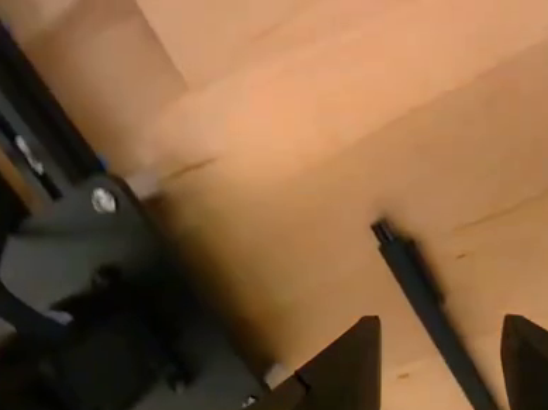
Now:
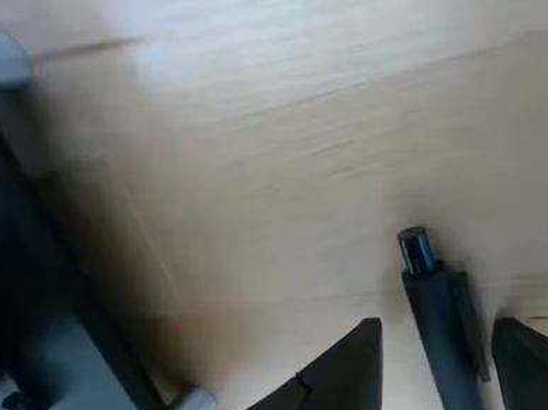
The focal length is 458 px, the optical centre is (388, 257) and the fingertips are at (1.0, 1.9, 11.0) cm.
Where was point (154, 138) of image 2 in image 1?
[229, 206]
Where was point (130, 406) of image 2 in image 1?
[248, 375]
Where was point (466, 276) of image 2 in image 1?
[414, 242]
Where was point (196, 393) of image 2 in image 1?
[274, 367]
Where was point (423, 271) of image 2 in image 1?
[388, 242]
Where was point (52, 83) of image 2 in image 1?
[171, 192]
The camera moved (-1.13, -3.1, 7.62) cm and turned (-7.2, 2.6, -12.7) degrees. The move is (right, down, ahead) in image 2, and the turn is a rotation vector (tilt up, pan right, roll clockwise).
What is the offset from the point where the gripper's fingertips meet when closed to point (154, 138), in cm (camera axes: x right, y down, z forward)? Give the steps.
In image 1: (229, 206)
Lens distortion: small
Corrected for the turn = (229, 206) rotated by (7.2, -2.6, 12.7) degrees = (223, 108)
Disparity in x = 223 - 154 = 69 px
Pixels from centre = 223 - 388 = -165 px
Depth = (focal length × move right - pixels from centre × move ahead) / disparity = (458 × (-1.13) - (-165) × 7.62) / 69 = (-517.54 - (-1257.3)) / 69 = 739.76 / 69 = 10.7 cm
Right of the camera = (x - centre x) × depth / focal length = (154 - 388) × 10.7 / 458 = -5.5 cm
Down from the camera = (y - centre y) × depth / focal length = (138 - 257) × 10.7 / 458 = -2.8 cm
From the fingertips = (right, down, depth) - fingertips = (-5.5, -2.8, 10.7) - (1.0, 1.9, 11.0) = (-6.5, -4.7, -0.3) cm
Between the fingers? no
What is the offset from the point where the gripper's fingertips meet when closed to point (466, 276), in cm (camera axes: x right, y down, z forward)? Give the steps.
In image 1: (414, 242)
Lens distortion: small
Corrected for the turn = (414, 242) rotated by (7.2, -2.6, 12.7) degrees = (403, 188)
Disparity in y = 188 - 276 = -88 px
Pixels from centre = 188 - 257 = -69 px
Depth = (focal length × move down - pixels from centre × move ahead) / disparity = (458 × (-3.1) - (-69) × 7.62) / (-88) = (-1419.8 - (-525.78)) / (-88) = -894.02 / (-88) = 10.2 cm
Right of the camera = (x - centre x) × depth / focal length = (466 - 388) × 10.2 / 458 = 1.7 cm
Down from the camera = (y - centre y) × depth / focal length = (276 - 257) × 10.2 / 458 = 0.4 cm
From the fingertips = (right, down, depth) - fingertips = (1.7, 0.4, 10.2) - (1.0, 1.9, 11.0) = (0.7, -1.5, -0.8) cm
Between the fingers? maybe
